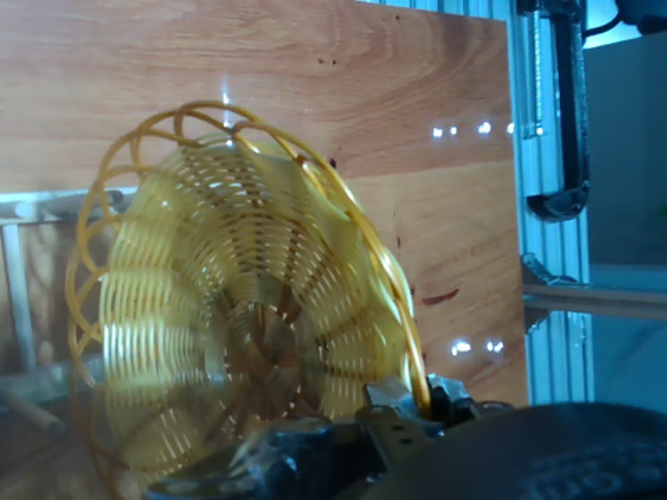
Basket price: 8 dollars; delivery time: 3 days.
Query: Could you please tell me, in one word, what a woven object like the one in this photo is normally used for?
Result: Holding
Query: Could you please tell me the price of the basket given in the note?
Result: 8 dollars
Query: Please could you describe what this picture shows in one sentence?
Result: A robot's gripper is at the rim of a yellow woven basket, with a wood-grain board and a metal frame in view.
Query: What's the depth of the point at pixel x=196, y=70 in this frame?
Result: Approx. 48.2 cm.
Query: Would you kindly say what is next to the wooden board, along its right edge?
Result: A metal frame with a dark clamp
